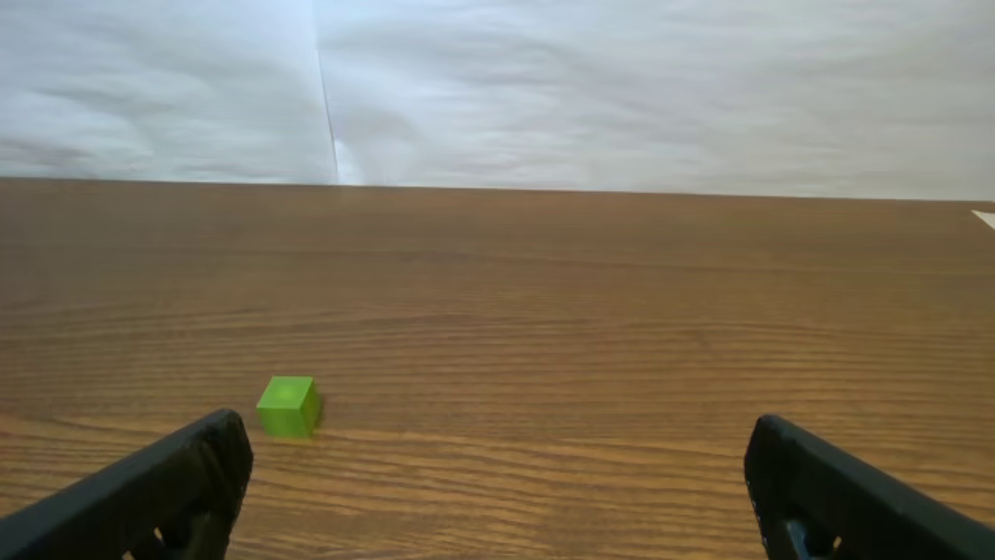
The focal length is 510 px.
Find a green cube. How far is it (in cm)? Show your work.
Position in the image: (288, 406)
Edge pixels: (257, 407), (321, 407)
Size in the image = 321 - 257 = 64 px
Actual size ≈ 3.8 cm
Depth = focal length · actual size / size in the image = 510 · 3.8 / 64 = 30.3 cm
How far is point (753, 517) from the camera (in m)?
0.267
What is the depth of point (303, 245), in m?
0.518
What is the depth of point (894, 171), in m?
0.606
